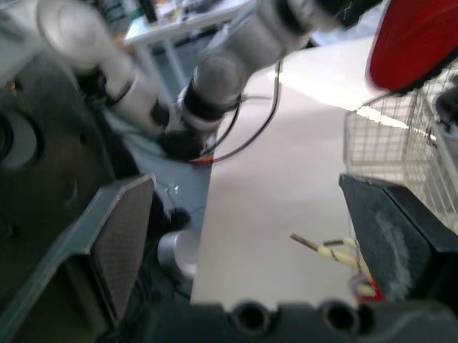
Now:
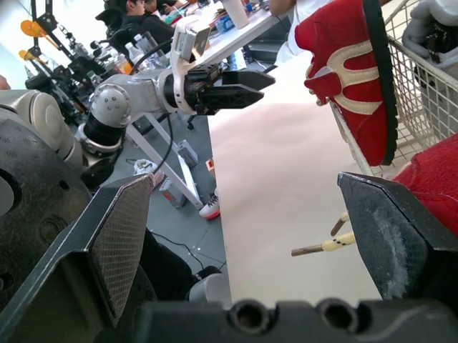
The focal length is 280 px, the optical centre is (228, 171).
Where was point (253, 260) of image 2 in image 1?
[226, 241]
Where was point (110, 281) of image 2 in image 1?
on the gripper
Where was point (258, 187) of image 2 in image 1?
[253, 173]
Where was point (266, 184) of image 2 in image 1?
[261, 173]
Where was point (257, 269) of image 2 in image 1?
[227, 250]
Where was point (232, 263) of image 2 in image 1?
[207, 236]
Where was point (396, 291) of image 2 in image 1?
on the gripper
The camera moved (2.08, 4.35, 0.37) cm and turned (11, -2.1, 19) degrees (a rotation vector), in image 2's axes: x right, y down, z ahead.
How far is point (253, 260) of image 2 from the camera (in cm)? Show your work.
Match in image 1: (226, 241)
Lens distortion: small
With the camera's turn undone = (226, 241) rotated by (-11, 2.1, -19) degrees = (270, 296)
Disparity in y = 296 − 260 = 36 px
Pixels from centre = 296 − 171 = 125 px
Depth = (focal length × move down − pixels from centre × move ahead) ÷ disparity = (280 × 4.35 − 125 × 0.37) ÷ 36 = (1218 − 46.25) ÷ 36 = 1171.75 ÷ 36 = 32.5 cm
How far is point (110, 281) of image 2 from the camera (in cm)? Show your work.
Match in image 1: it moves with the camera, so can't triangulate
Estimated depth ≈ 6.7 cm
